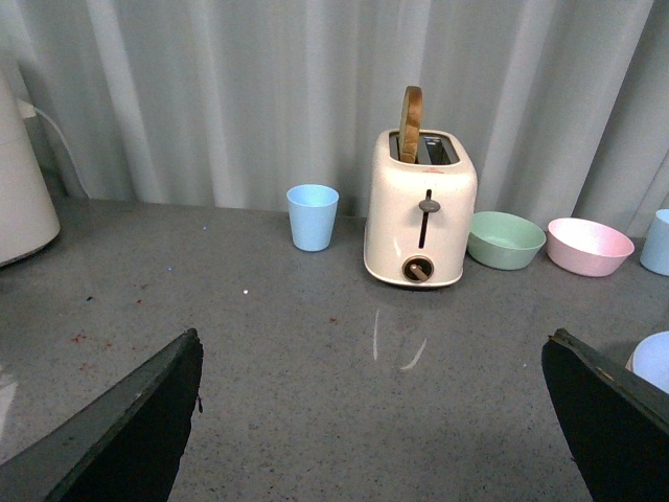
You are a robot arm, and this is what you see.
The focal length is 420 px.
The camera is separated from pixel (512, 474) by 0.345 m.
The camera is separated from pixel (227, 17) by 0.599 m.
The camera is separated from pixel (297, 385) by 0.420 m.
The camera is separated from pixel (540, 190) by 0.706 m.
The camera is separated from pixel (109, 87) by 0.665 m.
